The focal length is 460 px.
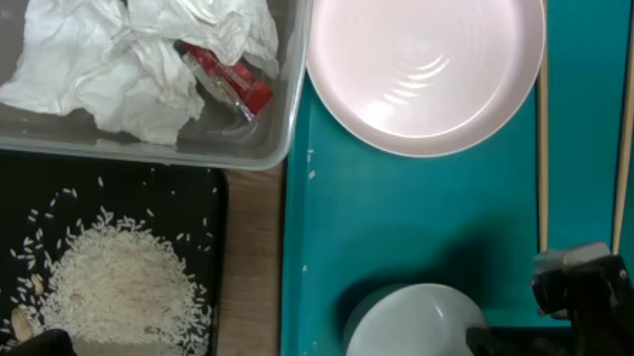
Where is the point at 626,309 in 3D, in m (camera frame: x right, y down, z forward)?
(0.177, 0.076, 0.267)

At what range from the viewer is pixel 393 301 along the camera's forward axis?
1.220 ft

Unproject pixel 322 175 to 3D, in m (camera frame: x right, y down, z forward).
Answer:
(0.004, -0.002, 0.376)

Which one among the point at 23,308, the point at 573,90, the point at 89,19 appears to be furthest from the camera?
the point at 573,90

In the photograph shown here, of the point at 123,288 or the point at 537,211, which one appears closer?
the point at 123,288

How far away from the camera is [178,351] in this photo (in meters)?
0.373

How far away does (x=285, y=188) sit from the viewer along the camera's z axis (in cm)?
37.3

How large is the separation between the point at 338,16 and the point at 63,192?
0.254 metres

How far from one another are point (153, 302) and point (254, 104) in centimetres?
18.1

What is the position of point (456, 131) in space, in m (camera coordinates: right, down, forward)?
(0.113, -0.037, 0.380)

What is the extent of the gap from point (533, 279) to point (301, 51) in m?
0.194

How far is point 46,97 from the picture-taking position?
0.330 metres

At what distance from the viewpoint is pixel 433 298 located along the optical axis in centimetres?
37.8

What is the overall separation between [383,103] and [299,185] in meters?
0.094

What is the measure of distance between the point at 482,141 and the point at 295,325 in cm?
21.7

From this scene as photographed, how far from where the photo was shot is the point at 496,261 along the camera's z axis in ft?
1.303

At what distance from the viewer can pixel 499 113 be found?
1.236ft

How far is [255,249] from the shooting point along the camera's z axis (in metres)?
0.376

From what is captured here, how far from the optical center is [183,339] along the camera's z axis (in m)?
0.372

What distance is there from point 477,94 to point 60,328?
38.7cm

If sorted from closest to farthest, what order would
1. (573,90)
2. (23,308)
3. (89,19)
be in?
(89,19), (23,308), (573,90)

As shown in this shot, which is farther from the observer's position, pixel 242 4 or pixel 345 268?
pixel 345 268

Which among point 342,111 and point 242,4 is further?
point 342,111
